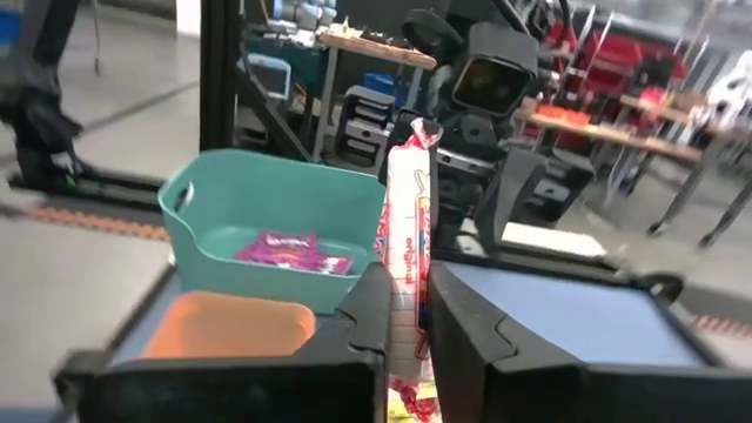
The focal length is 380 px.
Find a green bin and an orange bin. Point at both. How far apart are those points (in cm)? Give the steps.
Green bin: pixel (241, 193), depth ≈ 53.1 cm
Orange bin: pixel (217, 324), depth ≈ 36.0 cm
Offset across the image ≈ 13.9 cm
Depth offset = 53.1 − 36.0 = 17.1 cm
Total distance = √(offset across the image² + depth offset²) = √(13.9² + 17.1²) = 22.0 cm
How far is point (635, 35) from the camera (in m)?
3.761
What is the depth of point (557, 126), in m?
2.766
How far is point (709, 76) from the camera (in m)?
3.772
